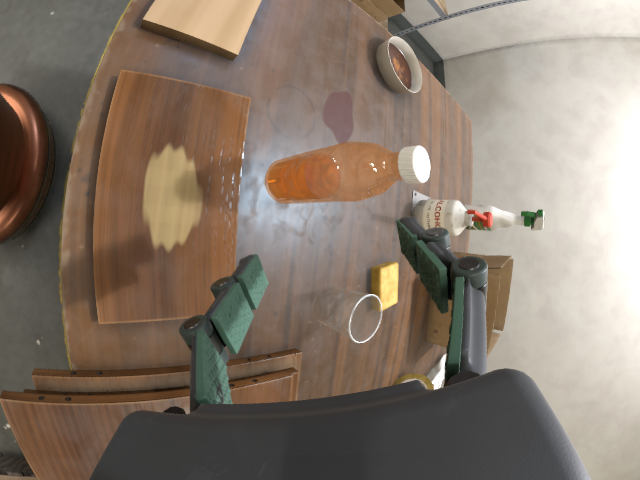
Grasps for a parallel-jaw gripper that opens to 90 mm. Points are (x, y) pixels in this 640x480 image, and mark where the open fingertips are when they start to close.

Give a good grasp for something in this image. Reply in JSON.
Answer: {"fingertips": [[386, 136], [394, 197]]}

